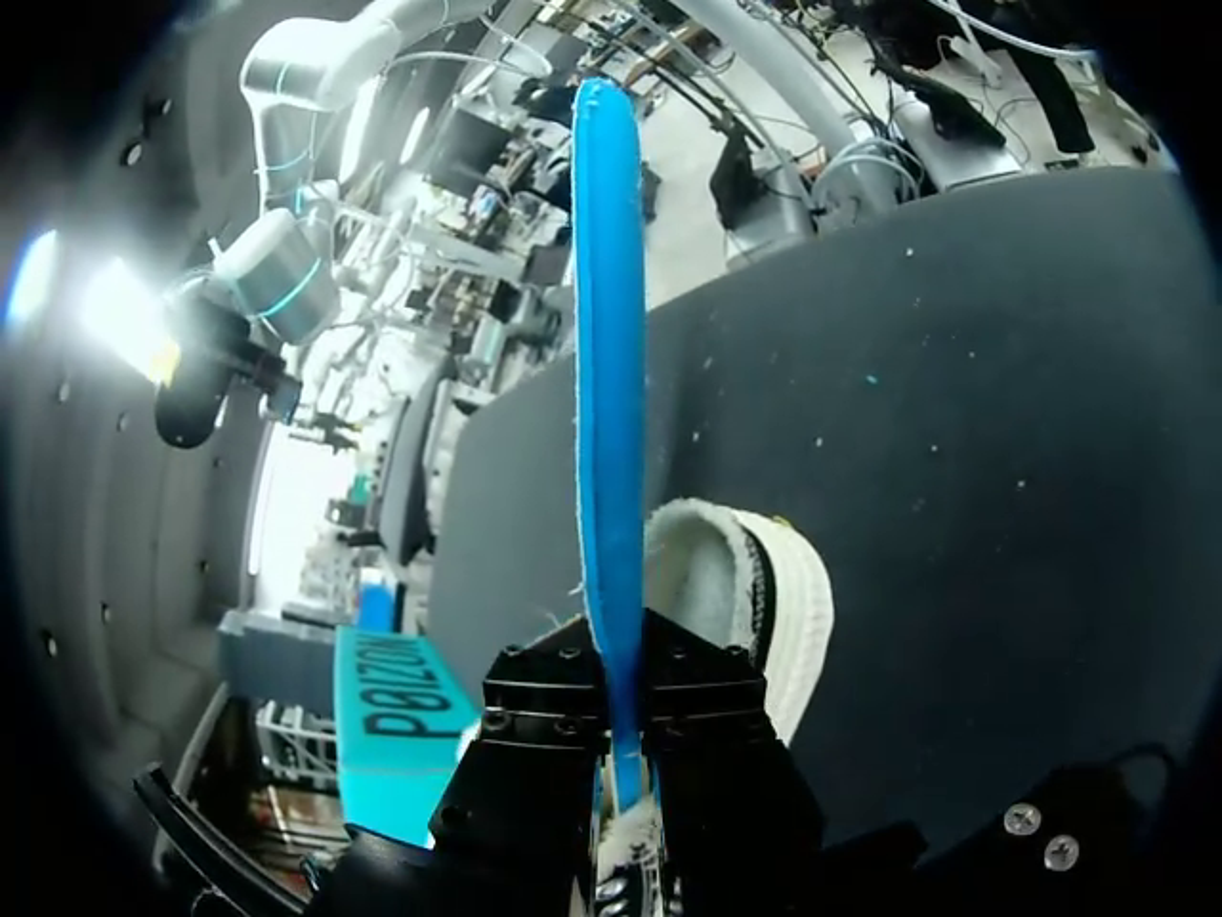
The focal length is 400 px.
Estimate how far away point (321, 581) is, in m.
3.633
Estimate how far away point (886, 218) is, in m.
0.137
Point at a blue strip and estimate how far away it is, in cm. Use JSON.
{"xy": [608, 243], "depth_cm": 5.7}
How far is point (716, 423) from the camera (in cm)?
20.2
